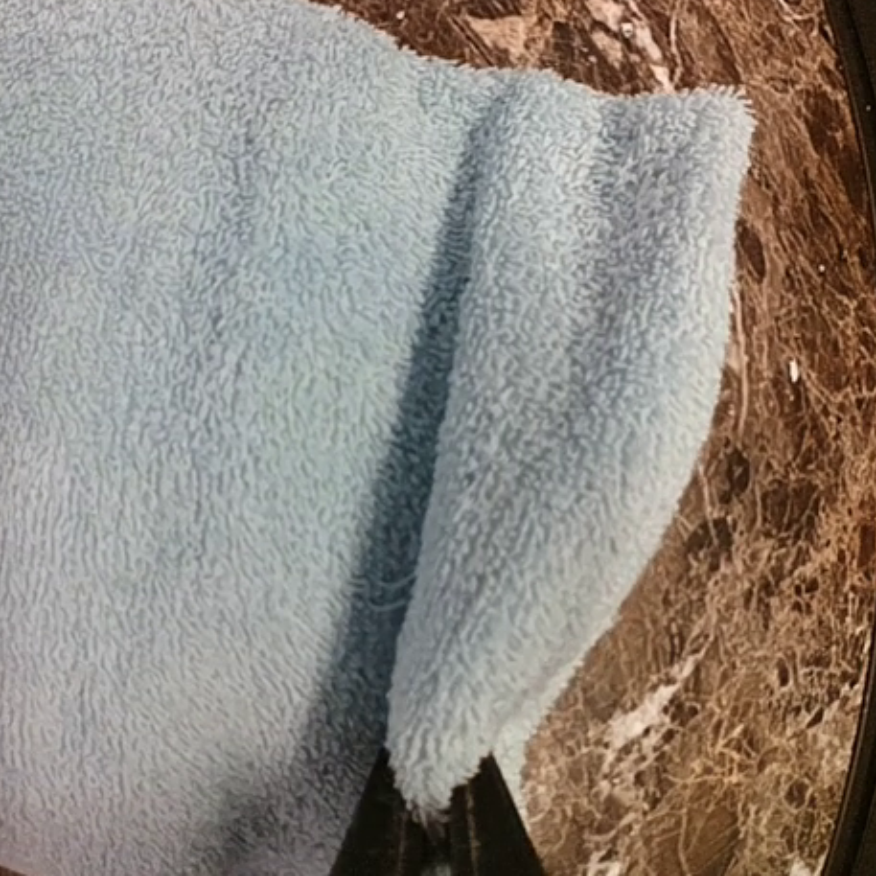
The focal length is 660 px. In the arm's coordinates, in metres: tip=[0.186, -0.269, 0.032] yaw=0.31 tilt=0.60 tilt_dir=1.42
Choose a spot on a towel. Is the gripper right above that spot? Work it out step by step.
Towel: pixel (273, 349)
Where the gripper would land: (401, 724)
Gap right in the image: about -0.023 m
Gap up in the image: about 0.065 m
Image right, in the arm's axes = (cos(yaw), sin(yaw)) = (cos(0.31), sin(0.31)) = (0.952, 0.305)
Image up, in the arm's axes = (-sin(yaw), cos(yaw)) = (-0.305, 0.952)
Move = gap right * image right + gap up * image up = -0.023 * (0.952, 0.305) + 0.065 * (-0.305, 0.952) = (-0.042, 0.055) m
New position = tip + move = (0.186, -0.269) + (-0.042, 0.055) = (0.144, -0.214) m
Length of the move = sqrt((-0.042)^2 + 0.055^2) = 0.069 m
Lined up (within 0.02 m)? 0.069 >= 0.02, so no
